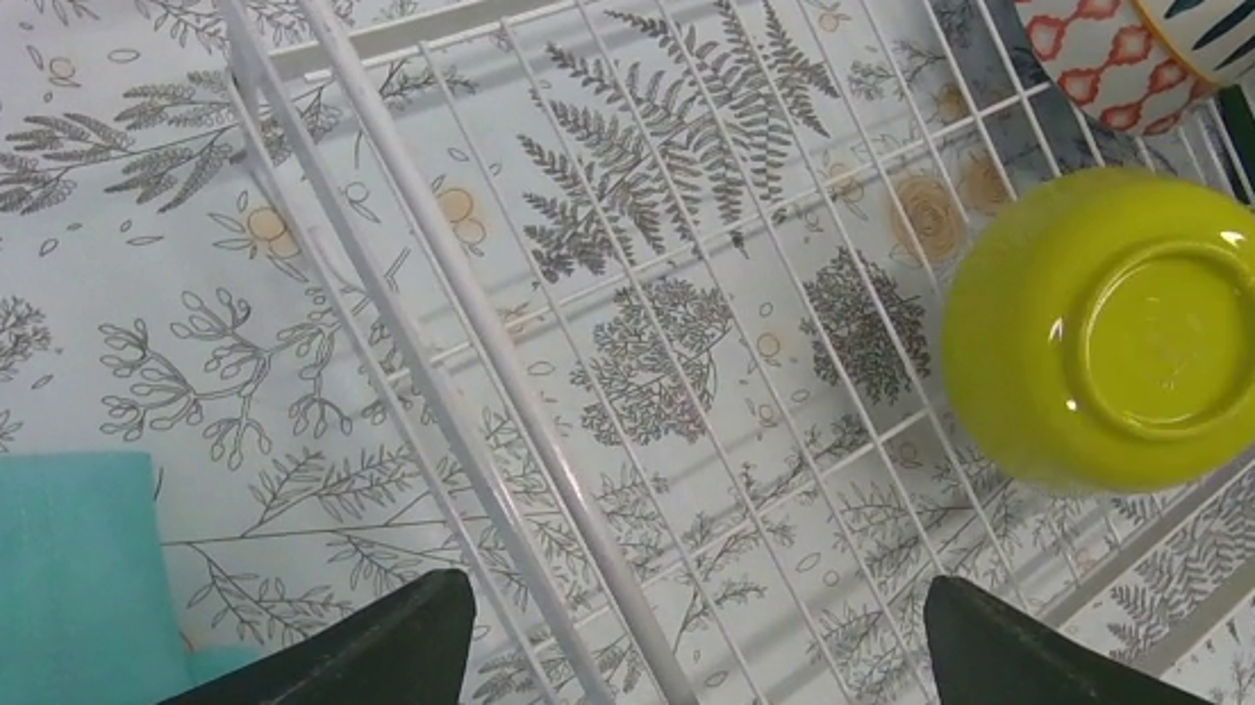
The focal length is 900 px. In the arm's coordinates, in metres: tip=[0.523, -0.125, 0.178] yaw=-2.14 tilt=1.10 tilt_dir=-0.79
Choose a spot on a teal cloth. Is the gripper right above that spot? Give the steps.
Teal cloth: pixel (89, 642)
Where the gripper would land: (513, 615)
Gap right in the picture ≈ -0.111 m
Gap up in the picture ≈ -0.010 m
Picture right, in the arm's axes = (cos(yaw), sin(yaw)) = (cos(-2.14), sin(-2.14)) = (-0.539, -0.842)
Picture up, in the arm's axes = (-sin(yaw), cos(yaw)) = (0.842, -0.539)
Move = gap right × picture right + gap up × picture up = -0.111 × (-0.539, -0.842) + (-0.010) × (0.842, -0.539) = (0.051, 0.099) m
Target = tip + move = (0.523, -0.125) + (0.051, 0.099) = (0.574, -0.026) m
Length of the move = √(0.051² + 0.099²) = 0.111 m
Lined up (within 0.02 m)? 0.111 ≥ 0.02, so no
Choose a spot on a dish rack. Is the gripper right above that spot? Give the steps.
Dish rack: pixel (710, 135)
Where the gripper would land: (513, 615)
Gap right in the picture ≈ 0.064 m
Gap up in the picture ≈ 0.181 m
Picture right, in the arm's axes = (cos(yaw), sin(yaw)) = (cos(-2.14), sin(-2.14)) = (-0.539, -0.842)
Picture up, in the arm's axes = (-sin(yaw), cos(yaw)) = (0.842, -0.539)
Move = gap right × picture right + gap up × picture up = 0.064 × (-0.539, -0.842) + 0.181 × (0.842, -0.539) = (0.118, -0.151) m
Target = tip + move = (0.523, -0.125) + (0.118, -0.151) = (0.641, -0.276) m
Length of the move = √(0.118² + (-0.151)²) = 0.192 m
Lined up (within 0.02 m)? 0.192 ≥ 0.02, so no
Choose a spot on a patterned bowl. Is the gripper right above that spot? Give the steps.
Patterned bowl: pixel (1144, 21)
Where the gripper would land: (513, 615)
Gap right in the picture ≈ 0.197 m
Gap up in the picture ≈ 0.212 m
Picture right, in the arm's axes = (cos(yaw), sin(yaw)) = (cos(-2.14), sin(-2.14)) = (-0.539, -0.842)
Picture up, in the arm's axes = (-sin(yaw), cos(yaw)) = (0.842, -0.539)
Move = gap right × picture right + gap up × picture up = 0.197 × (-0.539, -0.842) + 0.212 × (0.842, -0.539) = (0.072, -0.280) m
Target = tip + move = (0.523, -0.125) + (0.072, -0.280) = (0.595, -0.405) m
Length of the move = √(0.072² + (-0.280)²) = 0.289 m
Lined up (within 0.02 m)? 0.289 ≥ 0.02, so no
